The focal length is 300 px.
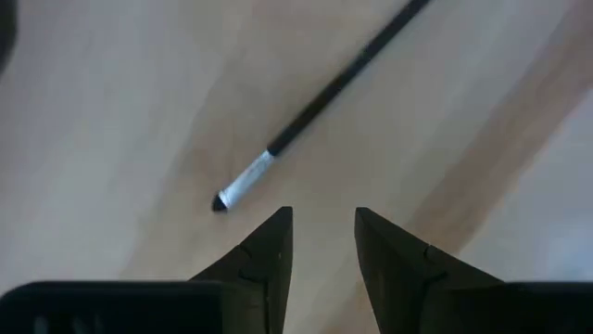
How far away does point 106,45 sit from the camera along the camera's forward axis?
0.386ft

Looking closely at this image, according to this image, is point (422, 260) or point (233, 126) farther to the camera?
point (233, 126)

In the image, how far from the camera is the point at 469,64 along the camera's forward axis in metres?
0.117

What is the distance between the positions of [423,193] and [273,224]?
0.074 meters

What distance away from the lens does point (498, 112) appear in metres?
0.121

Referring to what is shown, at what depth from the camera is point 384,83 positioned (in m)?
0.119

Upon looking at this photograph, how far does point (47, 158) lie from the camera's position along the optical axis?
129 mm

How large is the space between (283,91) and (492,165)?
9.3cm

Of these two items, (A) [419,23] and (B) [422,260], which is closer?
(B) [422,260]

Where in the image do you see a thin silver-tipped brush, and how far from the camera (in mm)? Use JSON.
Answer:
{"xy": [310, 115], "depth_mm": 123}

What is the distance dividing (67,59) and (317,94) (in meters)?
0.102

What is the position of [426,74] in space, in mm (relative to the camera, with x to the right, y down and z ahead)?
(51, -38, 118)

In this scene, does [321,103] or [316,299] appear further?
[316,299]

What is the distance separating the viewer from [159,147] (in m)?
0.127

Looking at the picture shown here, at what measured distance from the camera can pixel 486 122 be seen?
122 mm

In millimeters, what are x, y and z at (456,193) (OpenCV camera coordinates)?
(68, 10, 129)

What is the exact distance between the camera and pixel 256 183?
13.0 cm

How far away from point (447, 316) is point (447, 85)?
9.5 cm
